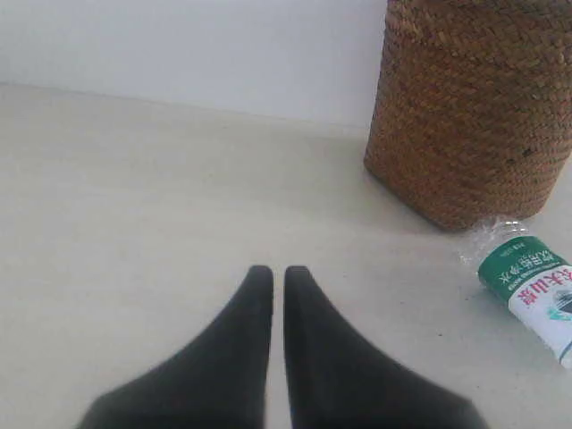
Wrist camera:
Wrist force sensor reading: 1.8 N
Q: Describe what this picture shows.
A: A brown woven basket and a plastic bottle with a green and white label lying on its side rest on a pale surface, with dark gripper fingers in the foreground.
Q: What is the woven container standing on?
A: It is standing on the pale, flat surface.
Q: Not the pixel distance, the real one: how far is the basket at pixel (474, 107) from point (548, 58)?
A: 2.7 inches
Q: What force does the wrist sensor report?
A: 1.8 N
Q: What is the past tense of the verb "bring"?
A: Brought
Q: Figure out the depth difference between point (211, 220) and the closer point (536, 109)
A: 2.5 inches
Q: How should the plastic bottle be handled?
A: Grip it gently around its middle so the thin plastic isn't crushed.
